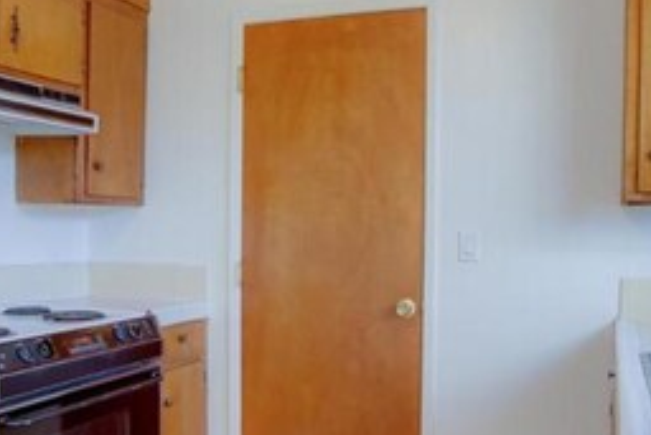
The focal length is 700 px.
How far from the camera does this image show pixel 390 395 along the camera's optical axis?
2616 millimetres

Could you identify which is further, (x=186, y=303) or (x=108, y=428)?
(x=186, y=303)

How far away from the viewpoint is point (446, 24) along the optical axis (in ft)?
8.48

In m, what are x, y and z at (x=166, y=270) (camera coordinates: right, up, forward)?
(-0.67, -0.23, 3.04)

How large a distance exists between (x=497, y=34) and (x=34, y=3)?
1.62 m

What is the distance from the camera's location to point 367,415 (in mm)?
2653

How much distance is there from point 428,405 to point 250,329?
792mm

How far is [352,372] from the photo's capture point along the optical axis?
105 inches

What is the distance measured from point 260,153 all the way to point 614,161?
1.36 m

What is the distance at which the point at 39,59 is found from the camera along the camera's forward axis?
2.54 meters

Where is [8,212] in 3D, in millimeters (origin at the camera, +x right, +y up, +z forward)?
(-1226, 14, 2836)

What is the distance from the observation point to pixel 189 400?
2816mm

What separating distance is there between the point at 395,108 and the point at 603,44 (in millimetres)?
769

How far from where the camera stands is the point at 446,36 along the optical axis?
8.48ft

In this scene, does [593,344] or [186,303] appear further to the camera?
[186,303]

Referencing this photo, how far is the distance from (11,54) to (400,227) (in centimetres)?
146

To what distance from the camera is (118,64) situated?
2.90 meters

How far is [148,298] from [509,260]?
1.53 meters

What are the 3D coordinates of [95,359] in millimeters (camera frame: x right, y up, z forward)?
(-734, -465, 2302)

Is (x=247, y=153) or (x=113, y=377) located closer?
(x=113, y=377)

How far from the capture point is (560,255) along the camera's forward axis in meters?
2.41
